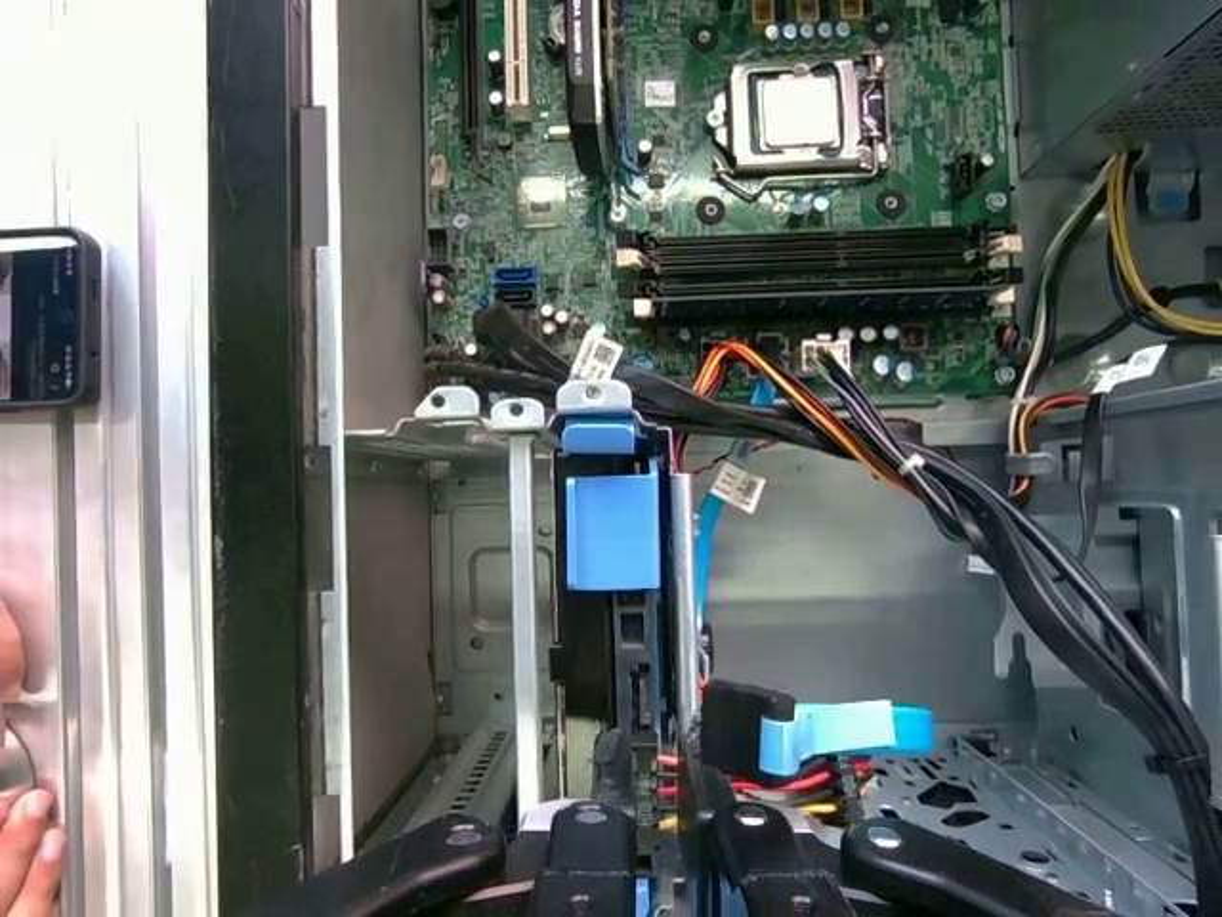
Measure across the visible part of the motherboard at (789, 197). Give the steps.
Actual size ≈ 24.2 cm
Endpoints: (428, 197), (1009, 197)
Apparent size = 1009 - 428 = 581 px
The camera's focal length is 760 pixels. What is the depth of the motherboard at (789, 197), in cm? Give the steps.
Depth = focal length * actual size / apparent size = 760 * 24.2 / 581 = 31.7 cm
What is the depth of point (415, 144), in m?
0.31
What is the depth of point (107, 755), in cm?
33.7
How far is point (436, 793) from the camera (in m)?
0.25
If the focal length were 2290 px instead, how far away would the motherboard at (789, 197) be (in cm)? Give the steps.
Depth = focal length * actual size / apparent size = 2290 * 24.2 / 581 = 95.4 cm
